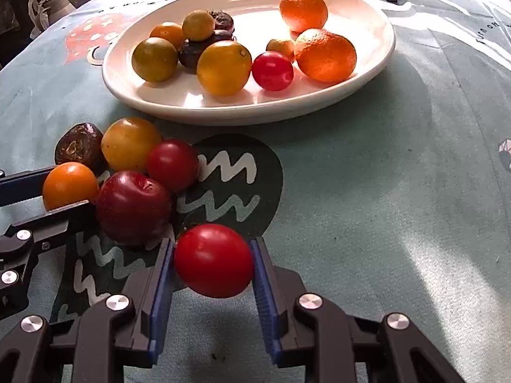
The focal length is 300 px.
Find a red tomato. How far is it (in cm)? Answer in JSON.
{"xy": [214, 260], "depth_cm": 10.2}
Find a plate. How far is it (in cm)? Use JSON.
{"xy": [372, 17], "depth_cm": 21.1}
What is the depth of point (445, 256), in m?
0.106
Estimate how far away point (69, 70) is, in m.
0.313
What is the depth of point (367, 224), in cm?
13.1
